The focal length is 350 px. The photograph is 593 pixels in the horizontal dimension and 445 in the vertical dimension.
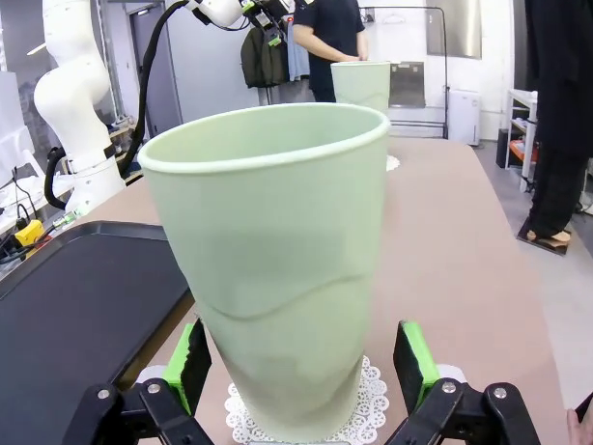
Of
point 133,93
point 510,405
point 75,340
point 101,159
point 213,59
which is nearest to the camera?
point 510,405

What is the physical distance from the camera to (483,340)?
8.42 inches

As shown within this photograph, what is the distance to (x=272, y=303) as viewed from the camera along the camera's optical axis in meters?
0.10

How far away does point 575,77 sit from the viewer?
115.6cm

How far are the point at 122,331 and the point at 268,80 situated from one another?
3.83 metres

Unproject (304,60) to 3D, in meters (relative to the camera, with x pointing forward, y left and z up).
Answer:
(3.627, -0.092, 1.806)

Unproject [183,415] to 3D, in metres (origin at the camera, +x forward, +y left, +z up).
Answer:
(0.079, 0.030, -0.051)

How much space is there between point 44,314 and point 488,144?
161.55 inches

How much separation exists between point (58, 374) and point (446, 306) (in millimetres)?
305

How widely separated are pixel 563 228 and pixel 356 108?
7.150ft

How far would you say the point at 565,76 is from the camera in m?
1.21

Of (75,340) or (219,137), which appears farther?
(75,340)

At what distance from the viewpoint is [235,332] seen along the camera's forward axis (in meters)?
0.12

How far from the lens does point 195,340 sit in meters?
0.13

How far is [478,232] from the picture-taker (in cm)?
33.7

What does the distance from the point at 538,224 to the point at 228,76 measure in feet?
11.81

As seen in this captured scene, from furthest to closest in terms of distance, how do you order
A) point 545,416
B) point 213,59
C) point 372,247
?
point 213,59, point 545,416, point 372,247

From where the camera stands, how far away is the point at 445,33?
122.12 inches

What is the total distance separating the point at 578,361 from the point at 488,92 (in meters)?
3.12

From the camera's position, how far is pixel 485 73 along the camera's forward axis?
3.17 meters

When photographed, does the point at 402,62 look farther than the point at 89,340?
Yes

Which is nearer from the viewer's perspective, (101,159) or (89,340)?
(89,340)

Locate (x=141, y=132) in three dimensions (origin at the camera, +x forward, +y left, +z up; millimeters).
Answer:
(884, 426, 251)
